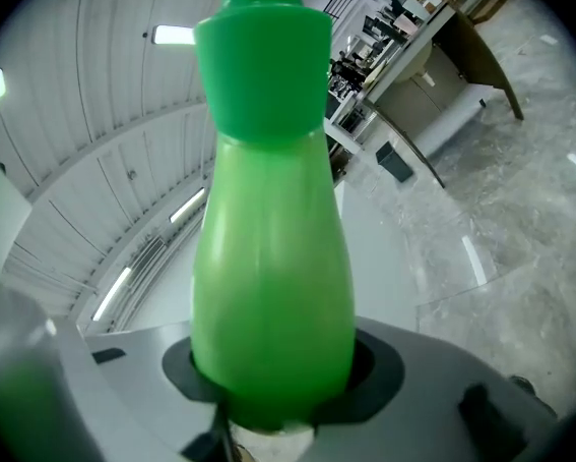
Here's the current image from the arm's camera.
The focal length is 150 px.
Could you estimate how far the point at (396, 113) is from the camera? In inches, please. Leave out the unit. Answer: 34.2
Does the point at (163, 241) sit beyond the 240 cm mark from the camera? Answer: Yes.
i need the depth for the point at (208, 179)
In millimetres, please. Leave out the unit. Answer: 4037
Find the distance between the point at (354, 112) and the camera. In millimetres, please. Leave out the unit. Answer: 2683
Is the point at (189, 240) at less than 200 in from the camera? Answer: Yes.
